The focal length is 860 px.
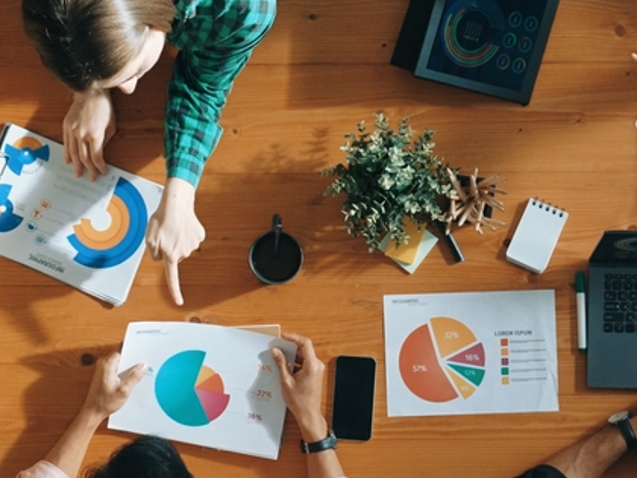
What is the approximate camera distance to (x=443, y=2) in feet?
4.87

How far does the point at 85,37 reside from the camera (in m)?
1.14

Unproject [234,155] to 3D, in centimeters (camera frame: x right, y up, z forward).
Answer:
(-14, 15, 154)

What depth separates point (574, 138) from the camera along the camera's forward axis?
1484mm

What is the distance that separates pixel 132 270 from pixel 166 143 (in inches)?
9.1

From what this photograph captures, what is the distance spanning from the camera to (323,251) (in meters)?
1.52

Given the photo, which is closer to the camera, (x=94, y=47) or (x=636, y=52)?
(x=94, y=47)

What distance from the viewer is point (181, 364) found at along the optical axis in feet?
5.04

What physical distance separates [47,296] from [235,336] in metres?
0.34

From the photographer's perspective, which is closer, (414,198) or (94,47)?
(94,47)

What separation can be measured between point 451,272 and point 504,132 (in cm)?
26

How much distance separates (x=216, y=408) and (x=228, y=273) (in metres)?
0.23

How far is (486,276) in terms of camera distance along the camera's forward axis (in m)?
1.49

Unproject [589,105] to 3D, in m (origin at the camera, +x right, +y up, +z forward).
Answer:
(0.48, 0.24, 1.48)

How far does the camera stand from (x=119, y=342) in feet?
5.15

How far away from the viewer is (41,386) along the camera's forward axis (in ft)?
5.17

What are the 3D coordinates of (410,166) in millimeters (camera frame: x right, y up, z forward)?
(148, 117, 1373)

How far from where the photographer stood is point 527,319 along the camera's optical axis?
1479 mm

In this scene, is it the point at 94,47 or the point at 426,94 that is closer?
the point at 94,47

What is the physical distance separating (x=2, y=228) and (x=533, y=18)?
100cm

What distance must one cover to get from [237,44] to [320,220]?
33 cm
